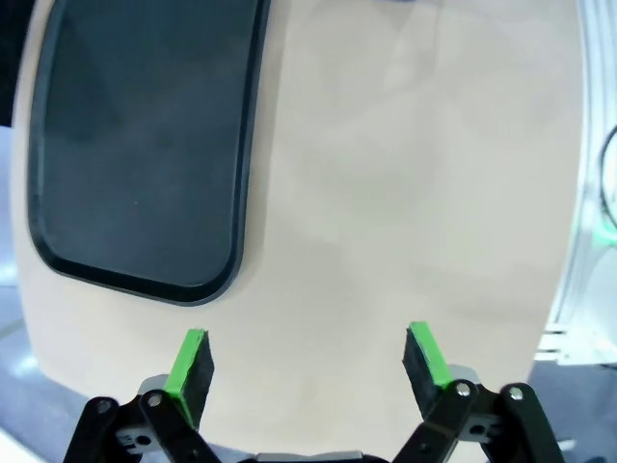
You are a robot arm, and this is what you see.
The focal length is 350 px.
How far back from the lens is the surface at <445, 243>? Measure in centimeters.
about 26.1 cm
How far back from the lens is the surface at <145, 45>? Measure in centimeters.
about 25.8 cm
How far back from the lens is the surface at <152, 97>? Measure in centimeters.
about 26.7 cm
